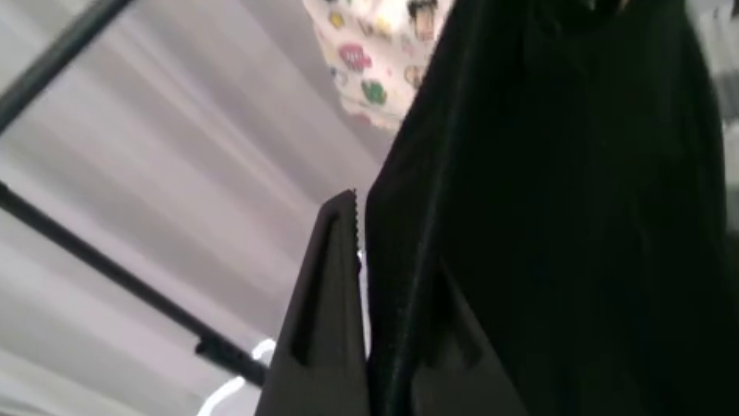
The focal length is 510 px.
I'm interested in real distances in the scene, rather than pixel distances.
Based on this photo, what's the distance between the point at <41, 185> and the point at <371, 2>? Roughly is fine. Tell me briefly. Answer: Roughly 1.0 m.
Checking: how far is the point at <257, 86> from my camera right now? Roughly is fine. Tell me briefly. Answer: The depth is 1.4 m.
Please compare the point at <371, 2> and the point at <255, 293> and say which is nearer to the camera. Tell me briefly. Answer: The point at <371, 2>.
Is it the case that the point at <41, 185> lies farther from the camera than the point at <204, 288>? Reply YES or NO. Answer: NO.
